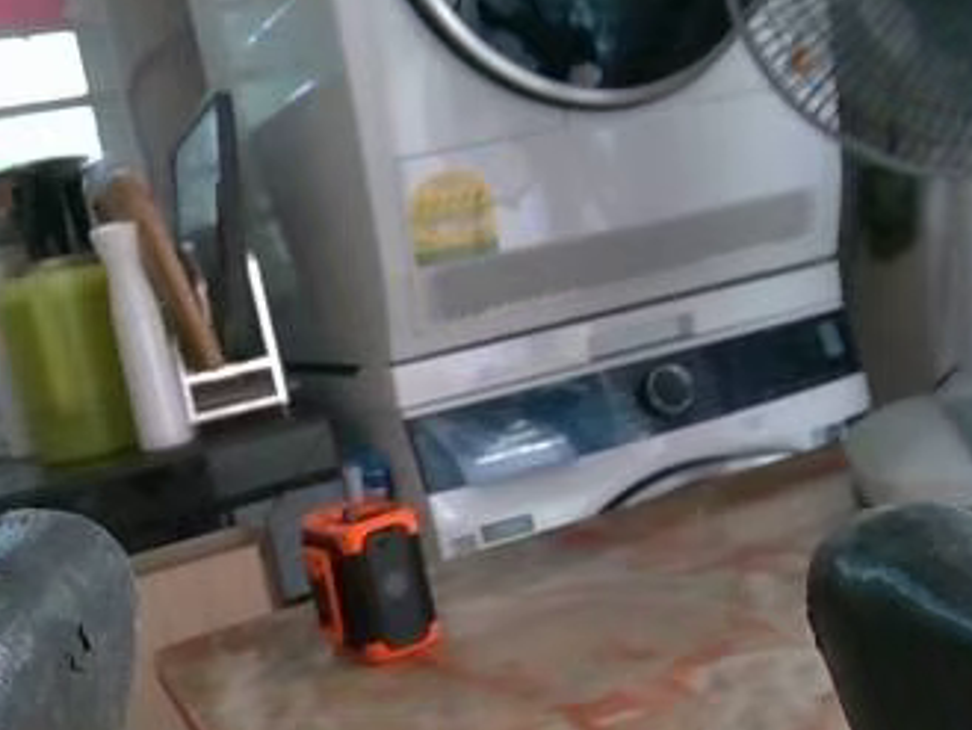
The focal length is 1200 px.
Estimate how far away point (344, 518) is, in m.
0.79
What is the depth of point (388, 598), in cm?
76.4
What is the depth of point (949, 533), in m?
0.09
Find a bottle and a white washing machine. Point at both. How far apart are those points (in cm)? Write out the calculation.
Bottle: at (149, 365), depth: about 114.0 cm
White washing machine: at (512, 128), depth: about 108.2 cm
Gap across the image: about 39.7 cm
Depth gap = 114.0 - 108.2 = 5.8 cm
Total distance = sqrt(gap across the image^2 + depth gap^2) = sqrt(39.7^2 + 5.8^2) = 40.1 cm
